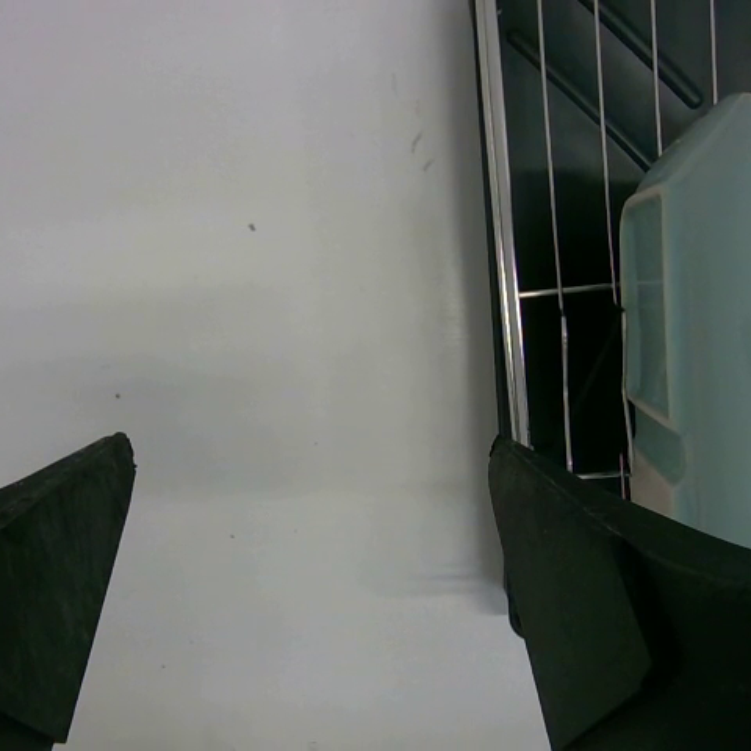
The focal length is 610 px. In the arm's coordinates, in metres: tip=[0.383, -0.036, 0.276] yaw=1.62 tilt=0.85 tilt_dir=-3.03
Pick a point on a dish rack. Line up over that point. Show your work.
Dish rack: at (590, 85)
Going straight down, the gripper lands at: (357, 394)
Offset right in the image: about 0.142 m
Offset up in the image: about 0.185 m
Image right, in the arm's axes = (cos(yaw), sin(yaw)) = (cos(1.62), sin(1.62)) = (-0.049, 0.999)
Image up, in the arm's axes = (-sin(yaw), cos(yaw)) = (-0.999, -0.049)
Move = offset right * image right + offset up * image up = 0.142 * (-0.049, 0.999) + 0.185 * (-0.999, -0.049) = (-0.192, 0.133) m
New position = tip + move = (0.383, -0.036) + (-0.192, 0.133) = (0.191, 0.097) m
Length of the move = sqrt((-0.192)^2 + 0.133^2) = 0.234 m
Already lined up (within 0.02 m)? 0.234 >= 0.02, so no
